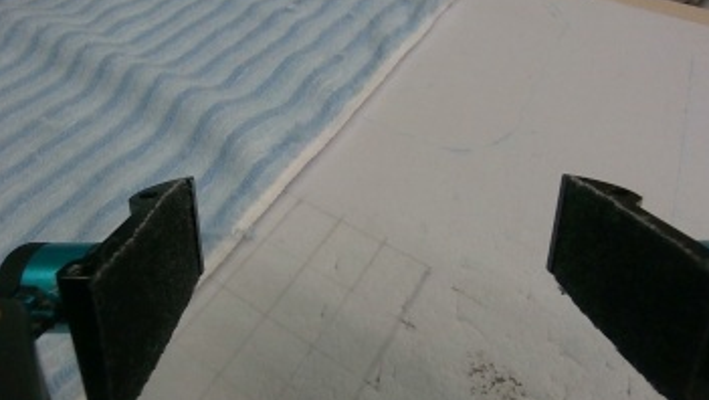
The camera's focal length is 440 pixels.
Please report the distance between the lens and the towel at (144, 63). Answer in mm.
233 mm
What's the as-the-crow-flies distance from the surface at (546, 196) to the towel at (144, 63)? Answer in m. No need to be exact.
0.22 m
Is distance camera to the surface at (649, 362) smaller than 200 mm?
Yes
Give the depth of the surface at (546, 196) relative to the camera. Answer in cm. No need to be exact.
19 cm
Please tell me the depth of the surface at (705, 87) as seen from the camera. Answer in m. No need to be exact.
0.25 m
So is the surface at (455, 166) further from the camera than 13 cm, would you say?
Yes
